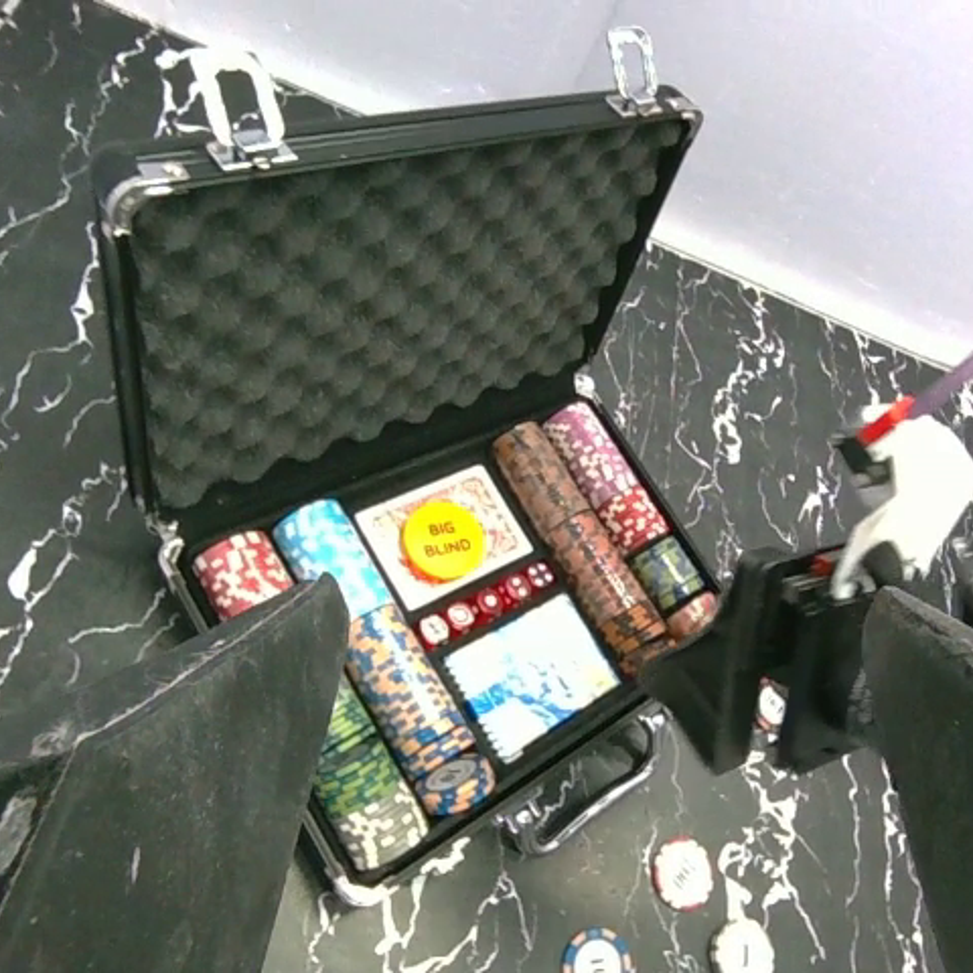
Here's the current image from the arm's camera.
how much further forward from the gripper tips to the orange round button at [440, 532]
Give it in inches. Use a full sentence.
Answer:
Along the gripper's pointing direction, the orange round button at [440, 532] lies ahead of the fingertips by 9.0 inches.
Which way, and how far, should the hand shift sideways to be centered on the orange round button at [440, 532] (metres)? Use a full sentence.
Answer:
The side offset from the fingertips to the orange round button at [440, 532] works out to 0.098 metres to the left.
